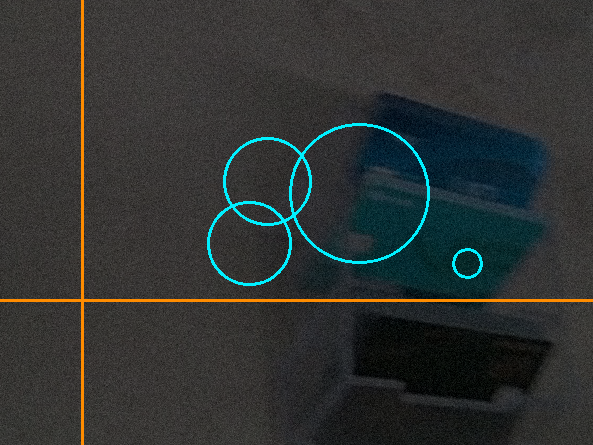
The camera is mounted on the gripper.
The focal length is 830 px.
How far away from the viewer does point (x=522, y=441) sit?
About 33.3 cm

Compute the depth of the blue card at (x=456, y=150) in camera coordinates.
About 32.1 cm

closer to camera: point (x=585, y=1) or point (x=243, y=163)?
Point (x=243, y=163)

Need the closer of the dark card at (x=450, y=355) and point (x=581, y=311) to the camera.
The dark card at (x=450, y=355)

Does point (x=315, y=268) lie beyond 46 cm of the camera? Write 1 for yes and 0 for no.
0

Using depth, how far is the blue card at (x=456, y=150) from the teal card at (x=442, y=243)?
About 3.7 cm

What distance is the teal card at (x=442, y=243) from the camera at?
About 31.6 cm

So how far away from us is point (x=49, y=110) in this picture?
About 31.3 cm

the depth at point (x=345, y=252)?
About 29.4 cm

